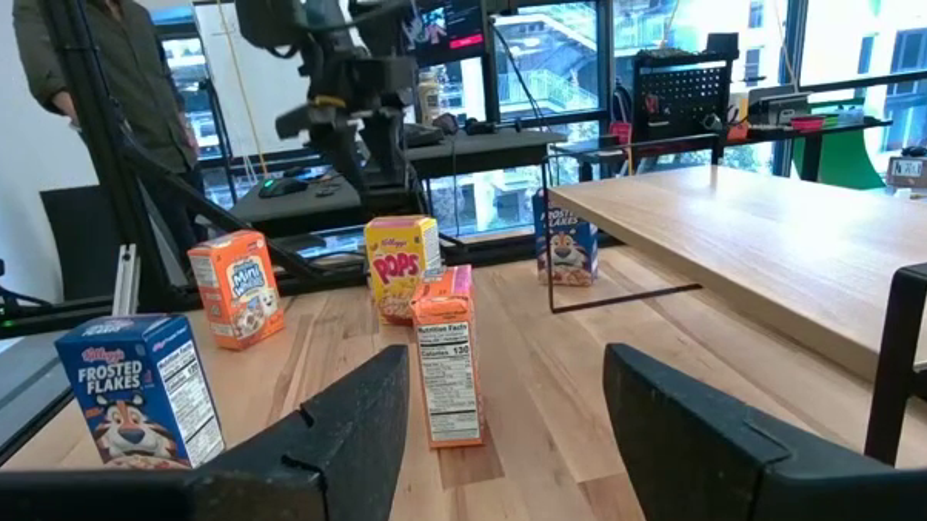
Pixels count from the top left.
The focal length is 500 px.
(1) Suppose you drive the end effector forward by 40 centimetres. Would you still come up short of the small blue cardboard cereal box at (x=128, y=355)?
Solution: No.
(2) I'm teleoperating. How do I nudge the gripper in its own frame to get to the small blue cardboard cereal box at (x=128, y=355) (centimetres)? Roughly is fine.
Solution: left by 24, down by 11, forward by 20
